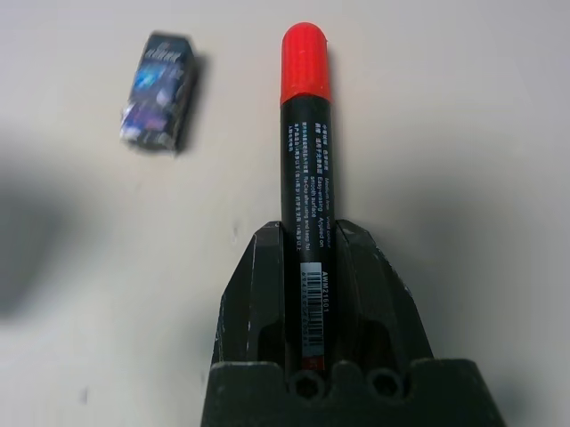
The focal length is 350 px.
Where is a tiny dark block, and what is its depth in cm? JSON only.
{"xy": [160, 92], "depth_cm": 12.7}
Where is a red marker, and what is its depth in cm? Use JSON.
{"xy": [305, 160], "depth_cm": 11.6}
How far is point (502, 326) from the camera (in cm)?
11.9
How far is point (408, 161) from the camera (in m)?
0.14
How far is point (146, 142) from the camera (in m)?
0.13
